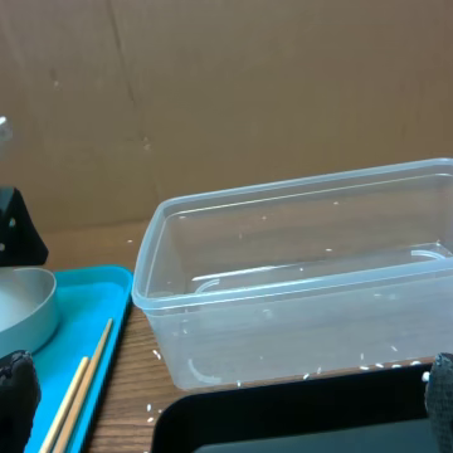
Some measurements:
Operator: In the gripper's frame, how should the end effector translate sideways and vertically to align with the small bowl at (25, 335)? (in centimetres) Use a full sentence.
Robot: The sideways and vertical offset from the gripper's axis to the small bowl at (25, 335) is 18.9 cm left and 17.6 cm down.
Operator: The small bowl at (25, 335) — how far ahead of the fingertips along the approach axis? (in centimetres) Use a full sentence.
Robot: Counting only the direction the gripper points, the small bowl at (25, 335) is ahead of the jaw tips by 22.4 cm.
